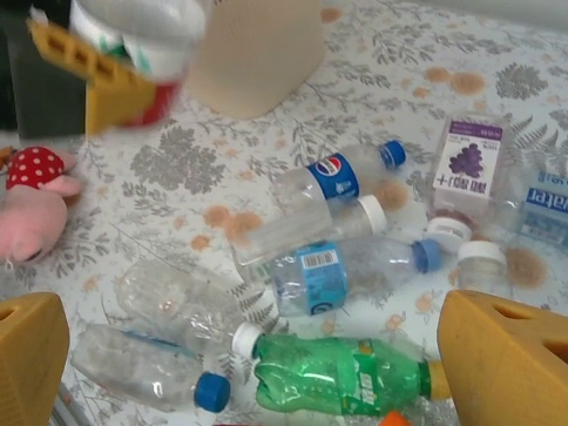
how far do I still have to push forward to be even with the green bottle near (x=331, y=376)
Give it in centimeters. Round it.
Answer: 18 cm from the fingertips.
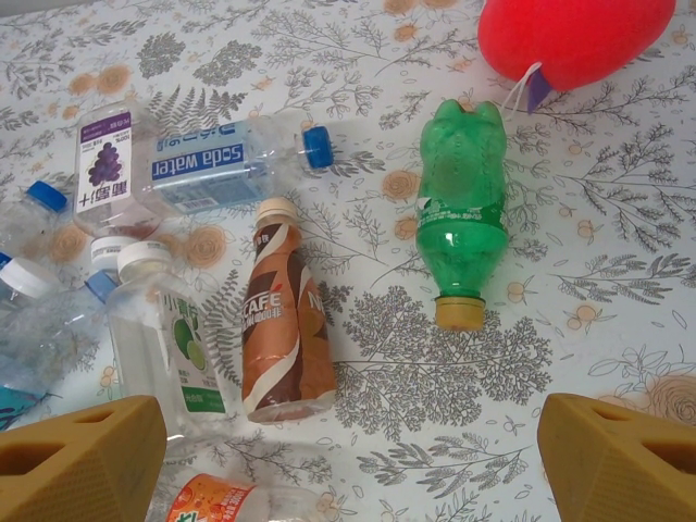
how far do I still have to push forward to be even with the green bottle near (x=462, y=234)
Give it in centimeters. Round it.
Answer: 18 cm from the fingertips.
